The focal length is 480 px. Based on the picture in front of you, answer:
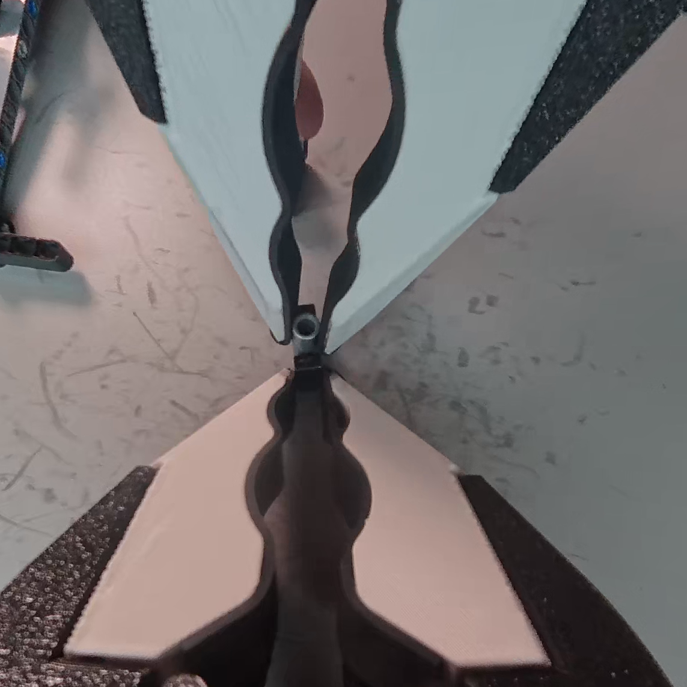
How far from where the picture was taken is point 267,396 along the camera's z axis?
4.68 inches

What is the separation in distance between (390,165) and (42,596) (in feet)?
0.30

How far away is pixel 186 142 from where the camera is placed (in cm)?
9.6

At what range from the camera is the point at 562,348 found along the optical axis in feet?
0.54

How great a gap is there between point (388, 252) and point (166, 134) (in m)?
0.05

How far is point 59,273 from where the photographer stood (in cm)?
16.2

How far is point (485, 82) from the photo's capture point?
0.275ft

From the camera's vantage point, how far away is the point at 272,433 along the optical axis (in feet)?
0.34

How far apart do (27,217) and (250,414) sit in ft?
0.40

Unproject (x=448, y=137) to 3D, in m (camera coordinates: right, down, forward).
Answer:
(0.017, -0.033, 0.090)

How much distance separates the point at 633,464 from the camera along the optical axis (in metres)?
0.15

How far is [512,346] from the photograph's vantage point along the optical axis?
165mm

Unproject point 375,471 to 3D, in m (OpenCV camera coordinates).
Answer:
(0.006, 0.027, 0.094)

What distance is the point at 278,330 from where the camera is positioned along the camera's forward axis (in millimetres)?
137

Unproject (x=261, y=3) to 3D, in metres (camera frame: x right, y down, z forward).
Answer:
(-0.013, -0.048, 0.080)
